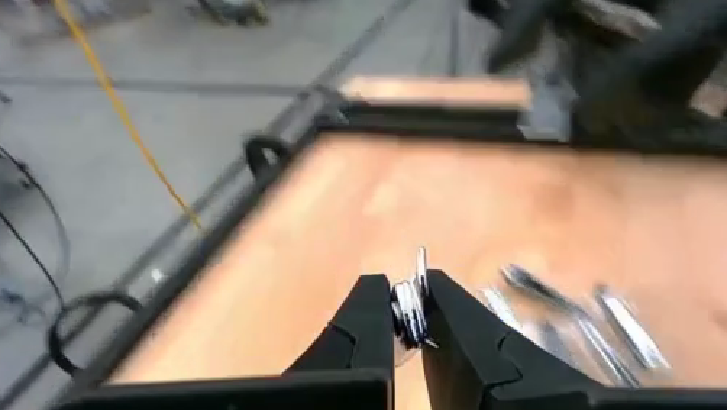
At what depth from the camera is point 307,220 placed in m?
0.532

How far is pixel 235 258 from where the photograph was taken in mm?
501

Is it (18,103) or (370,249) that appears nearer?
(370,249)

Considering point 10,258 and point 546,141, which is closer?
point 546,141

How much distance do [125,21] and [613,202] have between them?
580.1 centimetres

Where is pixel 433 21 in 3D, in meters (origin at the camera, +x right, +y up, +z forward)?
(0.520, 1.363, 3.465)

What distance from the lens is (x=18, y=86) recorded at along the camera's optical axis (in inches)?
157.42

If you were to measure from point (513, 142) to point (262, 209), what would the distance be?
0.318 meters

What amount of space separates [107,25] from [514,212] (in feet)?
19.153

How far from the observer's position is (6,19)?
5.407 metres

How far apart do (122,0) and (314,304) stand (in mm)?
6418

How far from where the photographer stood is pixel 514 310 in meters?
0.386

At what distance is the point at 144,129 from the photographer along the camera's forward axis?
288.5 centimetres

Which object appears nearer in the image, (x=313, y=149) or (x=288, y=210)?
(x=288, y=210)

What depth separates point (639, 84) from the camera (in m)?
0.203

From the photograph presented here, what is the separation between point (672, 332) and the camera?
35.2cm

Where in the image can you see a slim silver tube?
(407, 306)

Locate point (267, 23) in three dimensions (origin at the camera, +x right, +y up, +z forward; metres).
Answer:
(-0.858, 1.611, 4.163)
